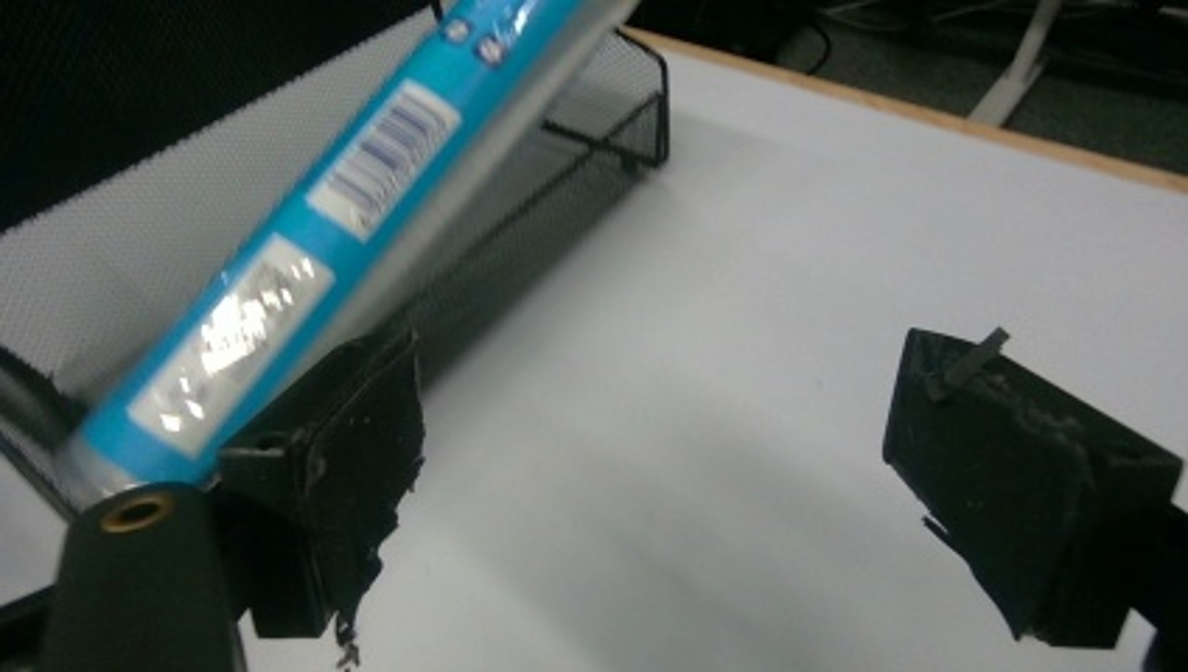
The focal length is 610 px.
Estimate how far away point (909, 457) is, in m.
0.09
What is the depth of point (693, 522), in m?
0.23
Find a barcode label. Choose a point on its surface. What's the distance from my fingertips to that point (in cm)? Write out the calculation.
Where the fingertips would meet: pixel (641, 371), depth ~ 11.2 cm
Barcode label: pixel (368, 177), depth ~ 22.1 cm
Ahead = object depth - fingertip depth = 22.1 - 11.2 = 10.9 cm
Right of the fingertips ~ -9.1 cm
Down from the fingertips ~ -6.4 cm
Total distance = sqrt(ahead**2 + right**2 + down**2) = sqrt(10.9**2 + (-9.1)**2 + (-6.4)**2) = 15.6 cm
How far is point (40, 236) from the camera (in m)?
0.37
